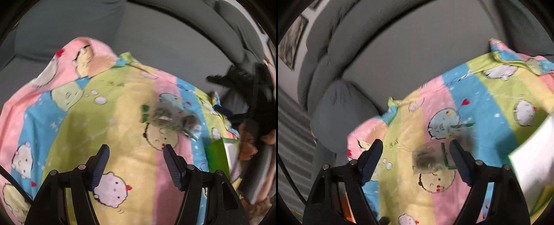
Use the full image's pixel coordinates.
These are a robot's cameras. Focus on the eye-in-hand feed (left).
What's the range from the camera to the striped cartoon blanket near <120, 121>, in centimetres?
The striped cartoon blanket near <120, 121> sits about 26.0 centimetres away.
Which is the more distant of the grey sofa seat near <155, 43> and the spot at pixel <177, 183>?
The grey sofa seat near <155, 43> is more distant.
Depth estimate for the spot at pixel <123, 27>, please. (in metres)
Approximately 0.361 metres.
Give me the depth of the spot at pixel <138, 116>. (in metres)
The camera is 0.284 metres from the spot at pixel <138, 116>.
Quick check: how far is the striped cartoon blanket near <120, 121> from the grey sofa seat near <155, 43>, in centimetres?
Roughly 41.5 centimetres.
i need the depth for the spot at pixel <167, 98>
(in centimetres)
Roughly 38.0 centimetres from the viewpoint.
